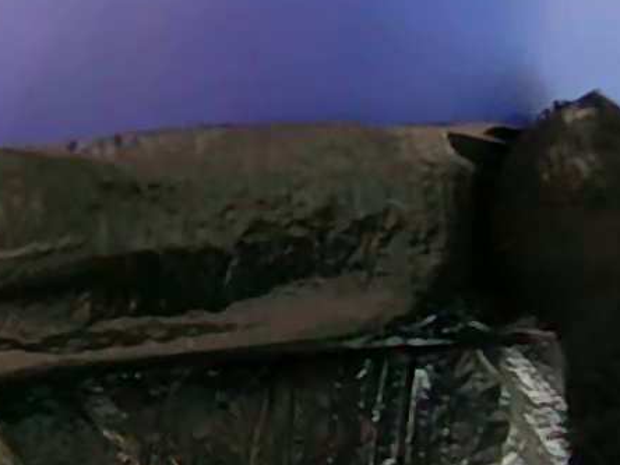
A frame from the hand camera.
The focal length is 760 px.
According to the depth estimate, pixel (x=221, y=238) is 8cm from the camera.
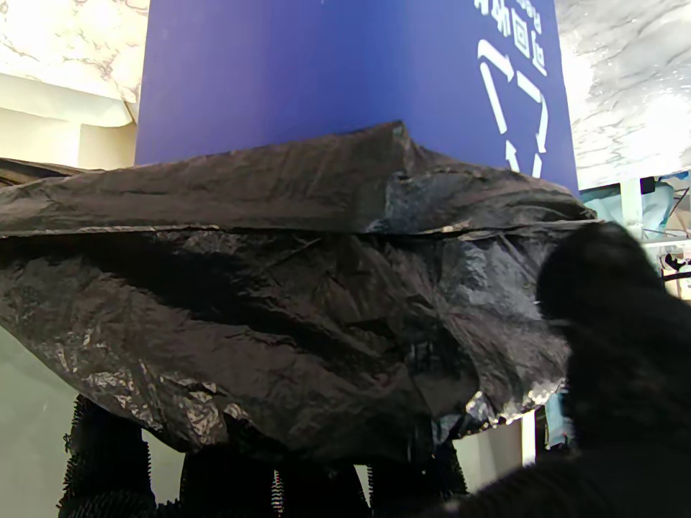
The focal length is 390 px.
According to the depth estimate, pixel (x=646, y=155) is 69cm from the camera.
